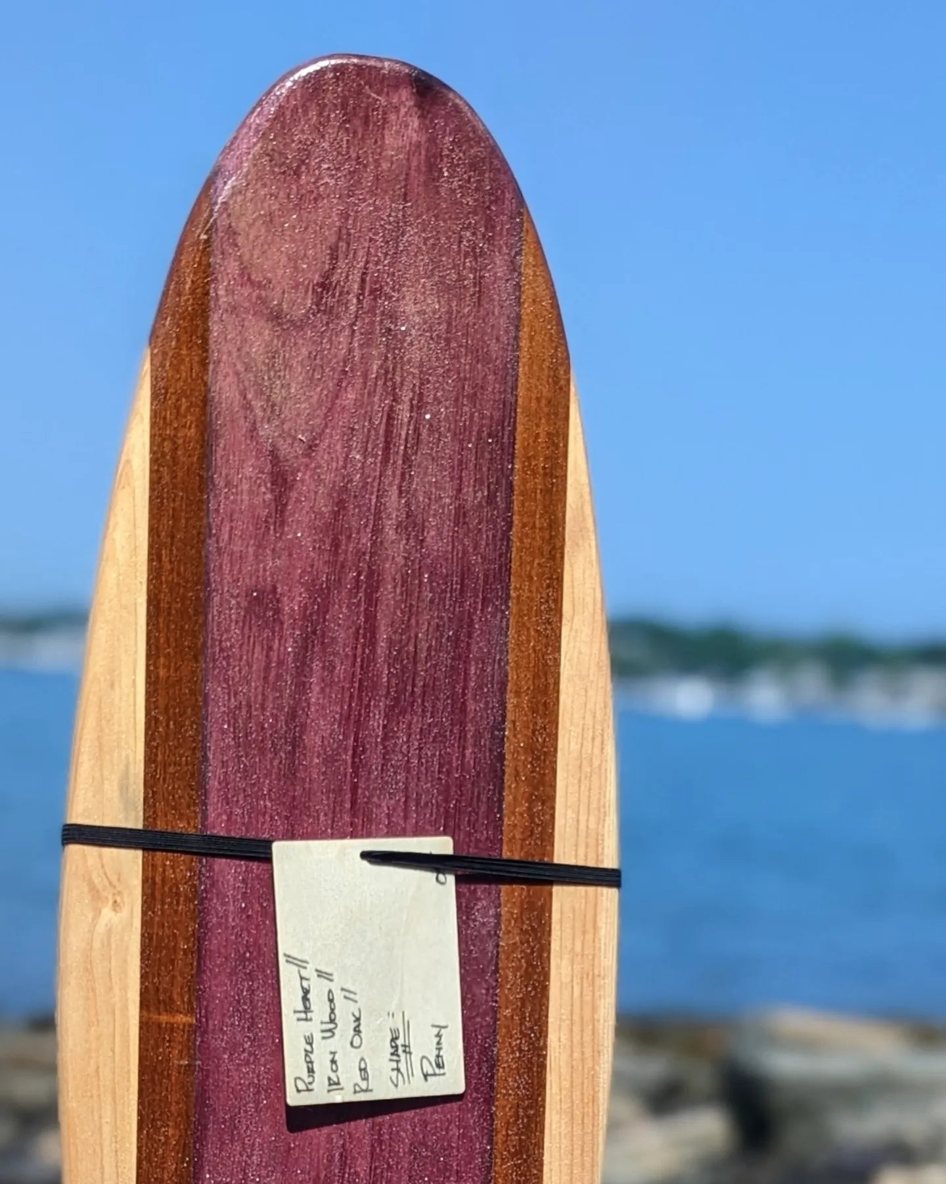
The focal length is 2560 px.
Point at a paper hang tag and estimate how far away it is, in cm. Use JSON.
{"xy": [366, 975], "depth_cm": 71.3}
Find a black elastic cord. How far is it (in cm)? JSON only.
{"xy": [394, 860], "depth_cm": 71.9}
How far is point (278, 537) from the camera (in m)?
0.717
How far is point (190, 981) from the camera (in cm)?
70.3
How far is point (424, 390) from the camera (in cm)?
73.0
